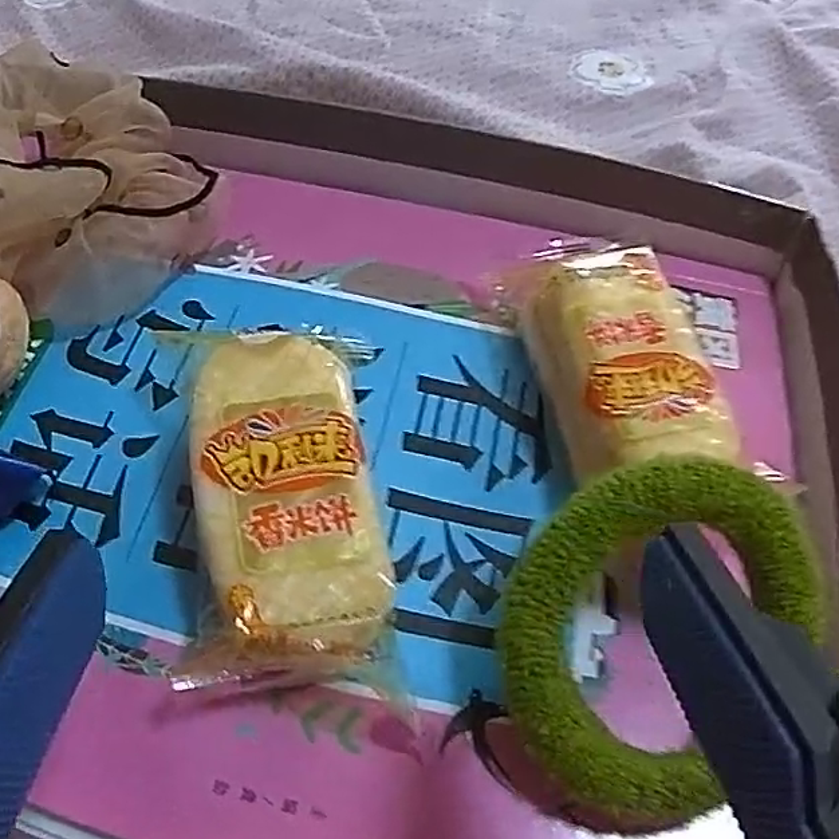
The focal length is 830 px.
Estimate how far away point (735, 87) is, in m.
0.336
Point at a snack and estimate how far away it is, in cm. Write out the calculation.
Location: (613, 345)
Endpoints: (545, 394), (695, 336)
Size in pixels = √((695 - 545)² + (394 - 336)²) = 161 px
Physical size ≈ 4.3 cm
Depth = focal length × physical size / size in pixels = 830 × 4.3 / 161 = 22.2 cm
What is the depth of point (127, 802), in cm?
14.6
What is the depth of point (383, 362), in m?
0.231
